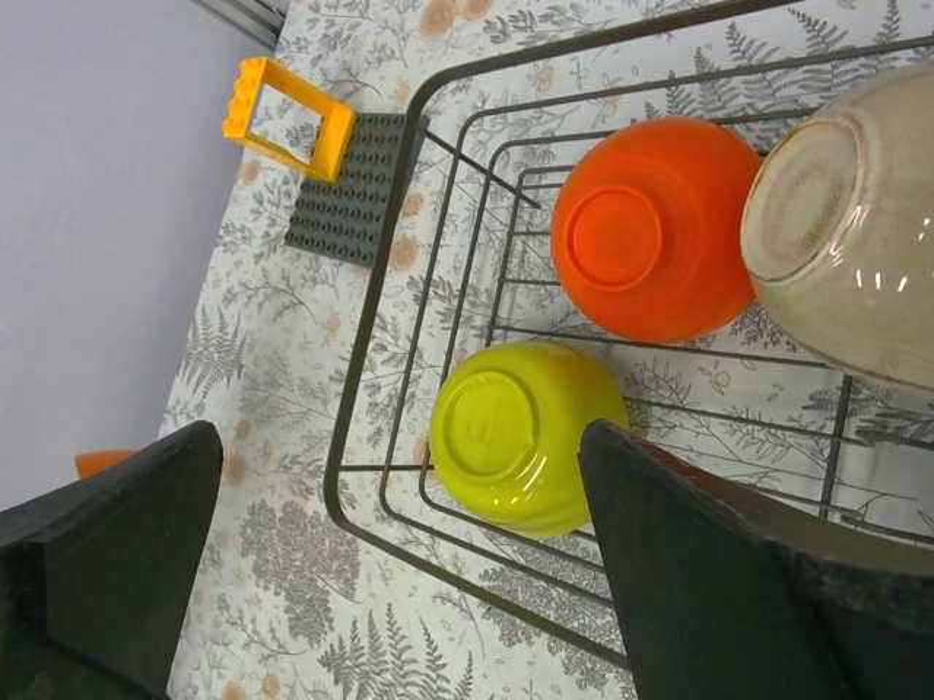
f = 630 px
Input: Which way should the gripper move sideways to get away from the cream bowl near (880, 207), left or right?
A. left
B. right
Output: A.
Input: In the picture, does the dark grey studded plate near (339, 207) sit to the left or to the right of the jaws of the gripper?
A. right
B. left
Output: B.
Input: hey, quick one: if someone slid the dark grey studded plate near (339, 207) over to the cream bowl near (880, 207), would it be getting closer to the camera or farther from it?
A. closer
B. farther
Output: A.
